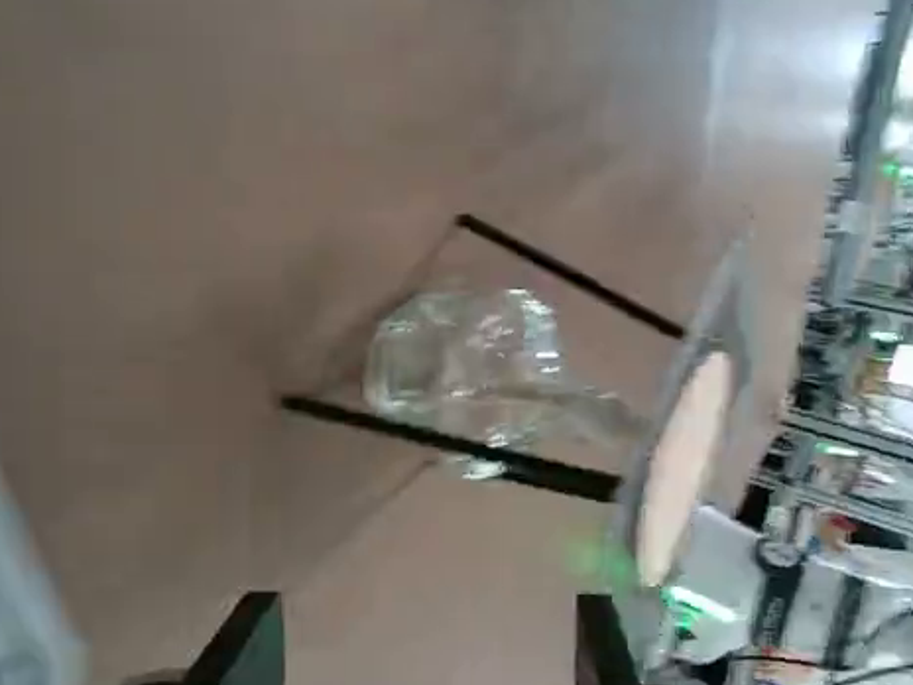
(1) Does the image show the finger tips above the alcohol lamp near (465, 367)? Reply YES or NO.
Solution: NO
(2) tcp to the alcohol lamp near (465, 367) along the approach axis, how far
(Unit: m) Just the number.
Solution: 0.144
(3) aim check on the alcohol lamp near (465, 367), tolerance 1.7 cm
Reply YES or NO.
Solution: NO
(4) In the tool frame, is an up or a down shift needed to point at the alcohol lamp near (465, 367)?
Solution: up
